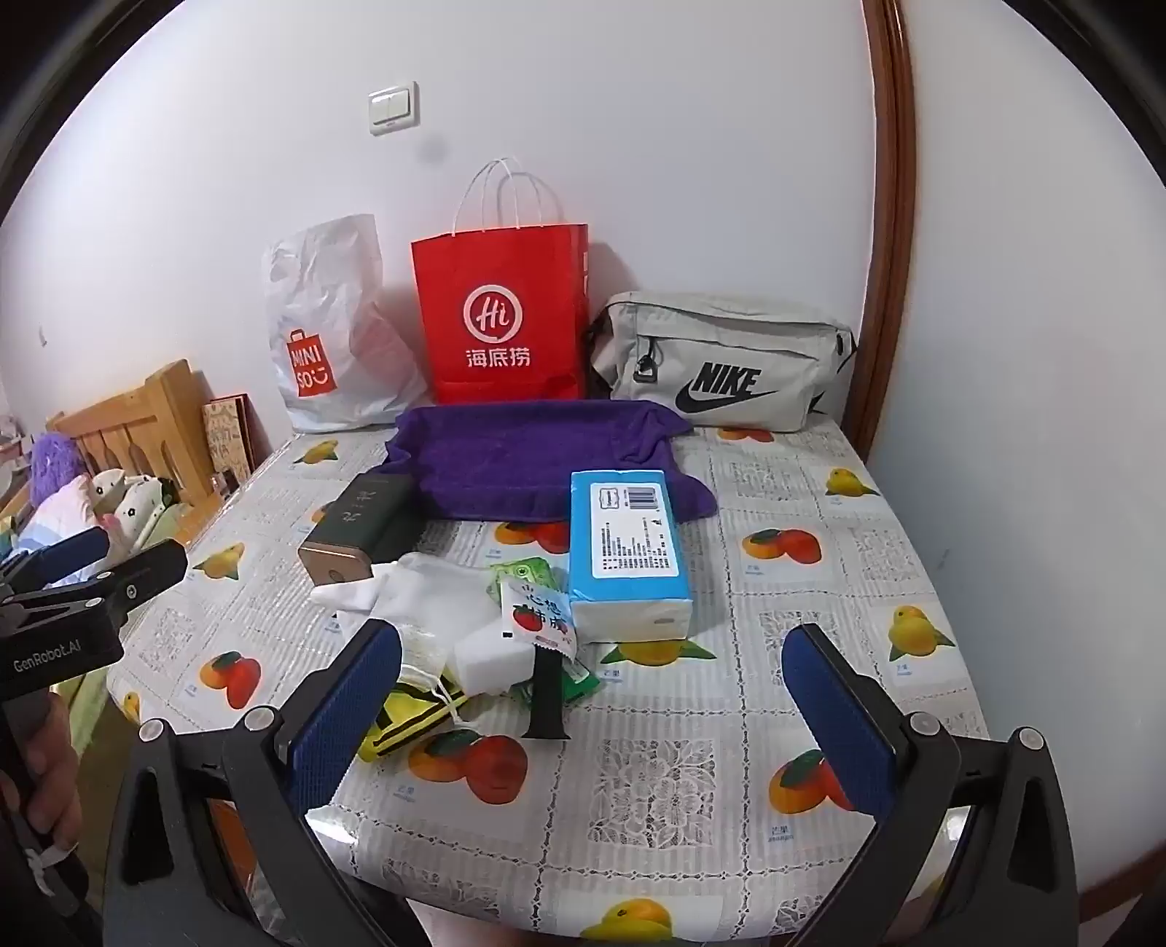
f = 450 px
grip width for the blue tissue pack (centimeters): 8.6
farther from camera (the red paper bag at (503,293) vs the blue tissue pack): red paper bag
